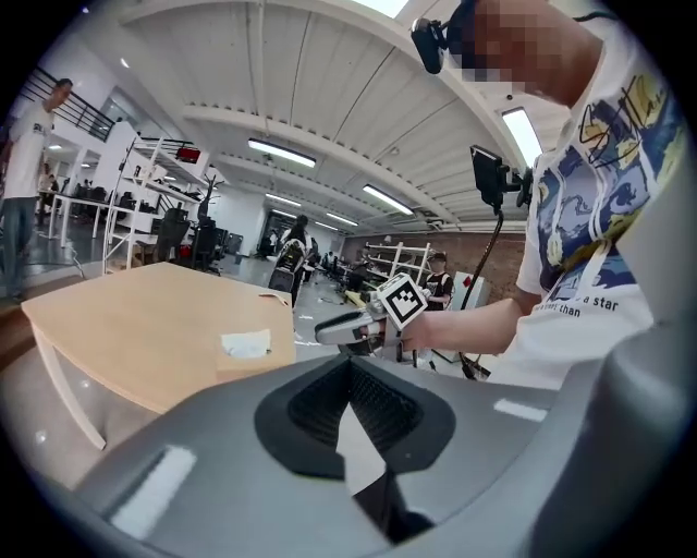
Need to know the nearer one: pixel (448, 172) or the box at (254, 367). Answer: The box at (254, 367)
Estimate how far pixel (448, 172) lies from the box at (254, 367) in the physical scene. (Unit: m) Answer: 3.07m
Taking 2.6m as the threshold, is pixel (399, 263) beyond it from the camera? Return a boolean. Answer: True
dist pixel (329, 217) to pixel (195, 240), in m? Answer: 4.02m
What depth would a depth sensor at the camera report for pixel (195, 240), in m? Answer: 1.83m
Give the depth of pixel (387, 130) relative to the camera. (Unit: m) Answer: 1.66m
